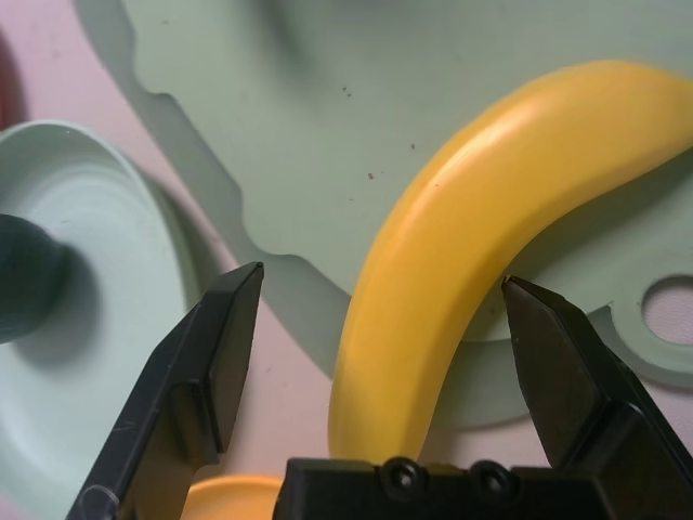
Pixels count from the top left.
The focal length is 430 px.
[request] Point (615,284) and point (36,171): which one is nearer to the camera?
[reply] Point (615,284).
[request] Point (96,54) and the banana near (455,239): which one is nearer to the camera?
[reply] The banana near (455,239).
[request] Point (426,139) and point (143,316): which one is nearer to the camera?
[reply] Point (426,139).
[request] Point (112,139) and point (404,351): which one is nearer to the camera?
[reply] Point (404,351).
